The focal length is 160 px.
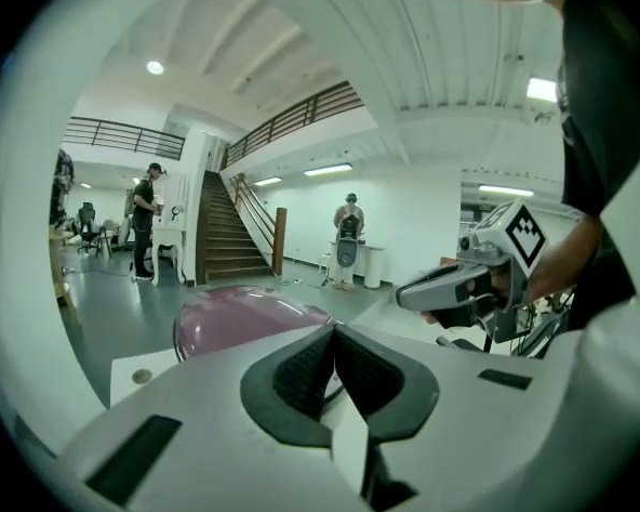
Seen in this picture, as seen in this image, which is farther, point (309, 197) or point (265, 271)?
point (309, 197)

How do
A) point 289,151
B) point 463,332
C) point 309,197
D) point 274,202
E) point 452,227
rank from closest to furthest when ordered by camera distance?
point 463,332 < point 452,227 < point 289,151 < point 309,197 < point 274,202

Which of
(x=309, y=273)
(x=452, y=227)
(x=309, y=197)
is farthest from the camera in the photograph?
(x=309, y=197)

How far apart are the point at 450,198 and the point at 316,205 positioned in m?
3.006

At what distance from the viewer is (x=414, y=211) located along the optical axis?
2.668m

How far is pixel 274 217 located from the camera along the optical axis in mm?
5105

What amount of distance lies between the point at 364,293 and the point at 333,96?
3658mm

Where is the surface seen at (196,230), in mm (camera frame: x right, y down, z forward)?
(-1660, -327, 1890)

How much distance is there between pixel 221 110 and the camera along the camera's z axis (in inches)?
174.31

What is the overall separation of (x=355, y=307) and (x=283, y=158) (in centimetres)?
327.0

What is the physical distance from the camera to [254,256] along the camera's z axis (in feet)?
10.511

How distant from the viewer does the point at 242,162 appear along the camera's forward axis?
3.966 meters

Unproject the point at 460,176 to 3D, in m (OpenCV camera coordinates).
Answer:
(2.473, -1.385, 2.112)

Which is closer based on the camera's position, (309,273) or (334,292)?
(334,292)

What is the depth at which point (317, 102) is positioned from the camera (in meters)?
2.468

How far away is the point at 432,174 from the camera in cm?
239.2

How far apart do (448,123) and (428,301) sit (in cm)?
244.0

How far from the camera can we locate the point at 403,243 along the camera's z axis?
2.826m

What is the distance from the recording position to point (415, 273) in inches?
107.21

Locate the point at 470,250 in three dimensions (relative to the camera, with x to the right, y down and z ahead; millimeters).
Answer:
(195, -5, 163)

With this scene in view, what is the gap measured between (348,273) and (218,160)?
6881mm

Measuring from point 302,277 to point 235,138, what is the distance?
6.606 m

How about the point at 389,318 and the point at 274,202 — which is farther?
the point at 274,202
